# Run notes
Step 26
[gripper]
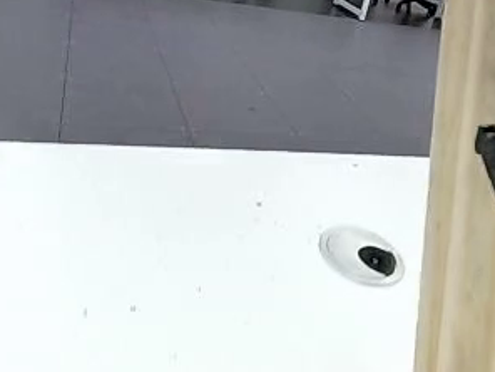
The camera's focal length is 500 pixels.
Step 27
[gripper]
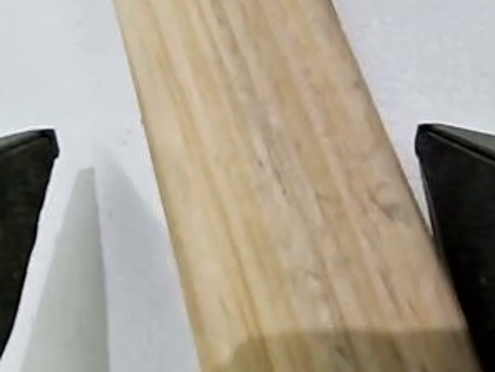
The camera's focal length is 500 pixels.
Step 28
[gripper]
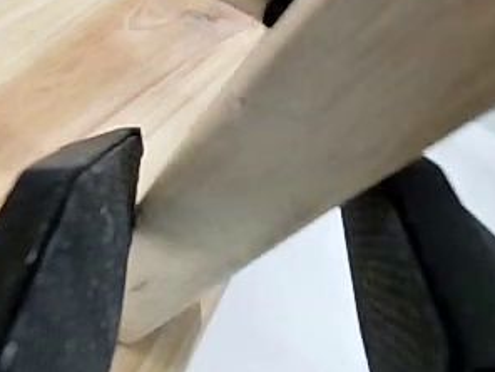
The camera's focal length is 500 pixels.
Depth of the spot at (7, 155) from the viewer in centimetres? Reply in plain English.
17.4 cm, roughly.
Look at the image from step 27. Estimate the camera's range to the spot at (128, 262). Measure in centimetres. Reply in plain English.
I'd say 10.6 cm.
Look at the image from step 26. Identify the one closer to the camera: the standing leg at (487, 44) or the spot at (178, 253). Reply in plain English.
The standing leg at (487, 44) is closest.
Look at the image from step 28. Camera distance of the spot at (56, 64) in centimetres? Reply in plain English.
Maybe 20.4 cm.
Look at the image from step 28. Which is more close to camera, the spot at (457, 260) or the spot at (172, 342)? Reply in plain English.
The spot at (457, 260), it seems.
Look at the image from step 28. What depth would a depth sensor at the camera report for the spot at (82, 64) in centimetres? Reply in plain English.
The camera is 21.0 cm from the spot at (82, 64).
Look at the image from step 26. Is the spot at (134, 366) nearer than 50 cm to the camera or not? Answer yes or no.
Yes
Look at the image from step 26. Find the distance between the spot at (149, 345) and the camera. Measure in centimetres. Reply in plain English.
It's about 28.3 cm away.
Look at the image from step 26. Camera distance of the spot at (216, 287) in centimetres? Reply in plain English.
About 33.0 cm from the camera.
